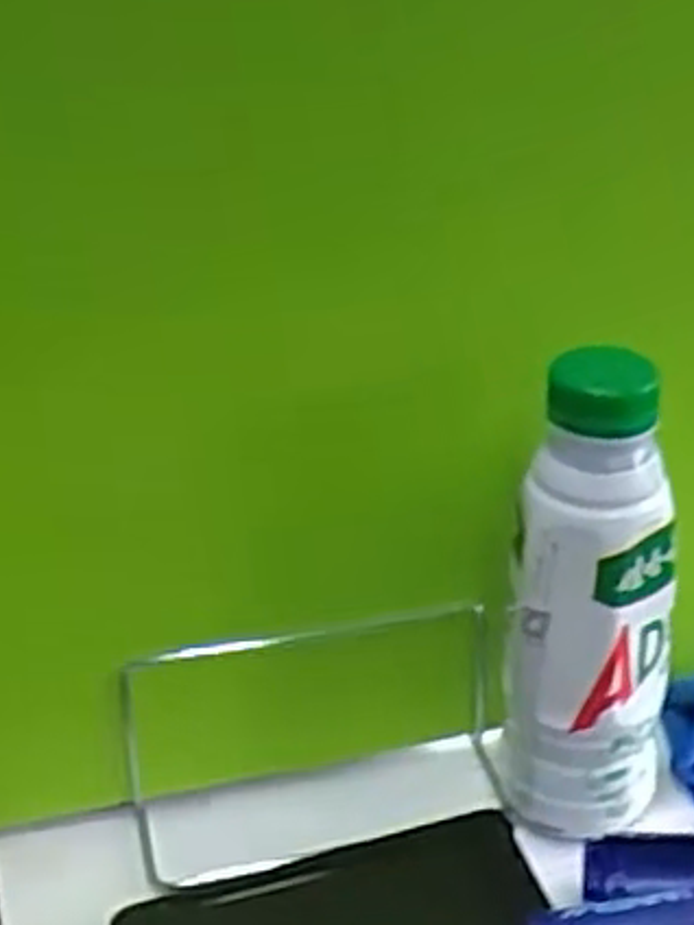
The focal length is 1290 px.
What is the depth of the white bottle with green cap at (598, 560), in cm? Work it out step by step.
Endpoints: (610, 344), (570, 838)
Physical size ≈ 19.1 cm
Size in pixels = √((610 - 570)² + (838 - 344)²) = 496 px
Depth = focal length · physical size / size in pixels = 1290 · 19.1 / 496 = 49.7 cm
